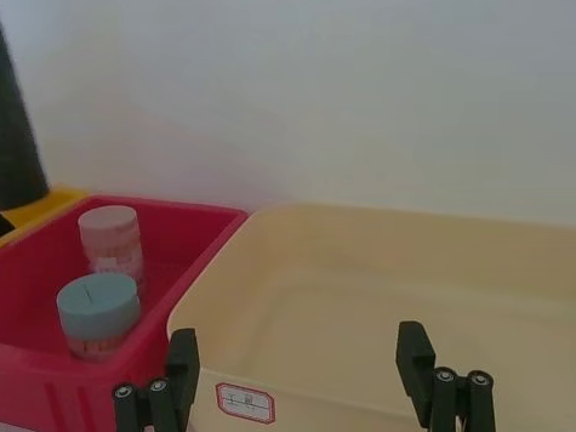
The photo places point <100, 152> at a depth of 507 millimetres.
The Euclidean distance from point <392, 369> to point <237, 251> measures 155 millimetres.
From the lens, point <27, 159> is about 315 millimetres away.
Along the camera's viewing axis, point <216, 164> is 481 millimetres out.
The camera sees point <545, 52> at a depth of 379 millimetres.
